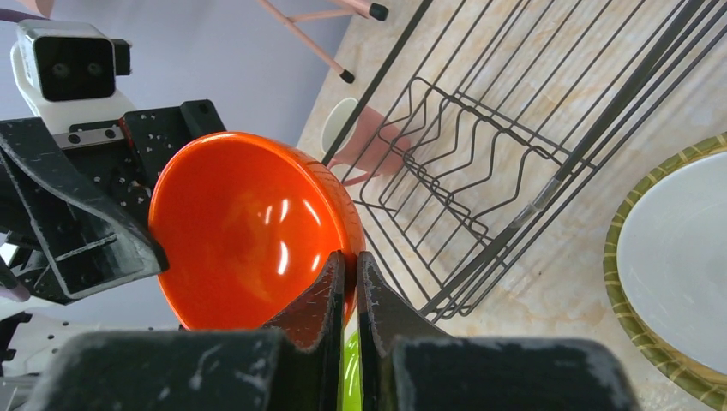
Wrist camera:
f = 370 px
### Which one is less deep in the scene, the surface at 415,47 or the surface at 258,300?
That would be the surface at 258,300.

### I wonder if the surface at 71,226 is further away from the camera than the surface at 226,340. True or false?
True.

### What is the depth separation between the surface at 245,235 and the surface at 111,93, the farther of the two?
Around 5.6 centimetres deeper.

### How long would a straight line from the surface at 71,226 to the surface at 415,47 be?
Roughly 53.1 centimetres.

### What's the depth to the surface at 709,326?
Maybe 22.4 centimetres.

